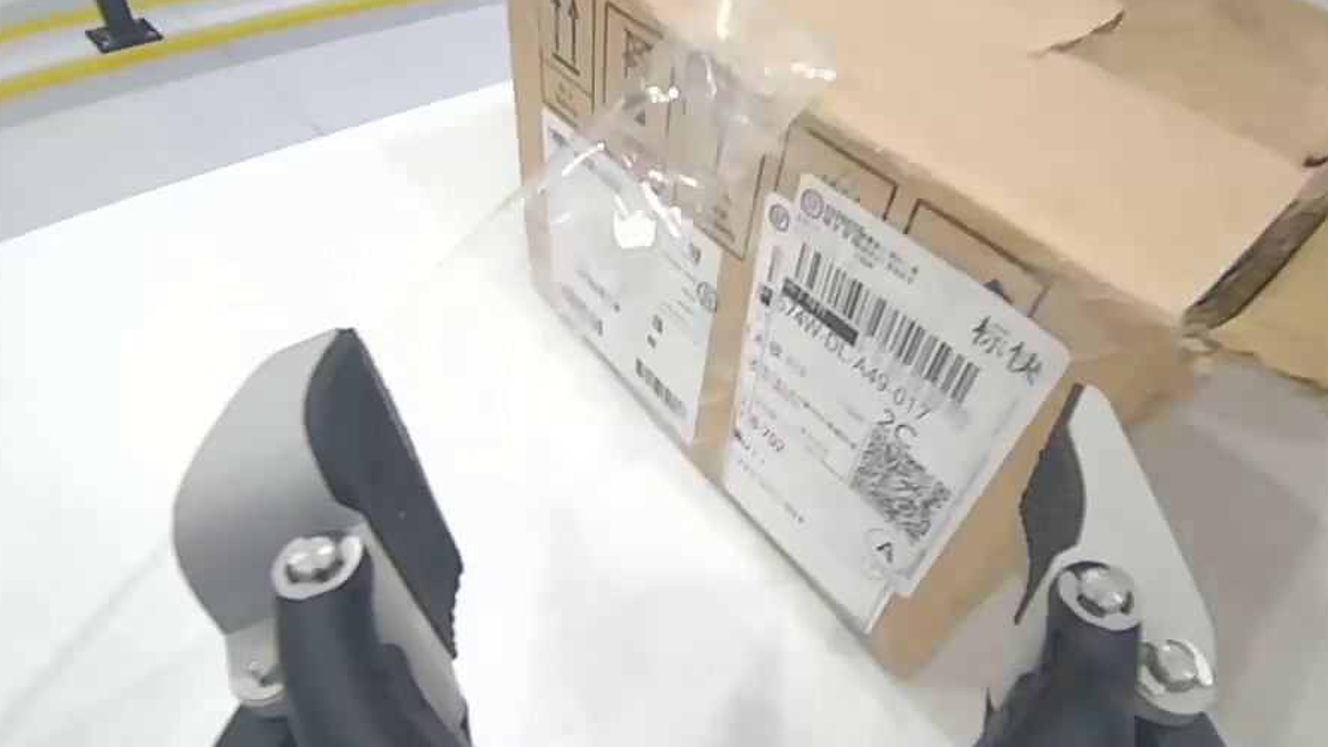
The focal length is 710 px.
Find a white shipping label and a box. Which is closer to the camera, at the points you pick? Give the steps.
White shipping label: pixel (889, 383), depth ≈ 17.7 cm
Box: pixel (1047, 170), depth ≈ 14.9 cm
Compare the depths: 14.9 < 17.7
Closer to the camera: box
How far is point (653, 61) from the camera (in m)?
0.194
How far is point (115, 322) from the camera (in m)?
0.305
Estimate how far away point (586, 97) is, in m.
0.228
